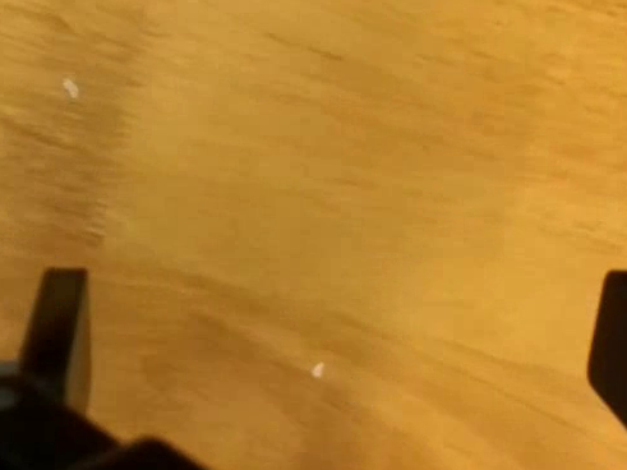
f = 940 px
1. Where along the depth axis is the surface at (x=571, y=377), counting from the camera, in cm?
The camera is 36.0cm from the surface at (x=571, y=377).
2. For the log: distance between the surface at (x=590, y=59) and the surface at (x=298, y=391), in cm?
Roughly 15.8cm in a straight line.
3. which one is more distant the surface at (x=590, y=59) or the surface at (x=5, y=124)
The surface at (x=590, y=59), it's more distant.
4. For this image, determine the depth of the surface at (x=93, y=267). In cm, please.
31.5cm, roughly.
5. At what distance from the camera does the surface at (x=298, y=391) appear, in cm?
Looks like 33.6cm.
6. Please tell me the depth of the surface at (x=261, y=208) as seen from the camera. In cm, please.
Close to 32.7cm.
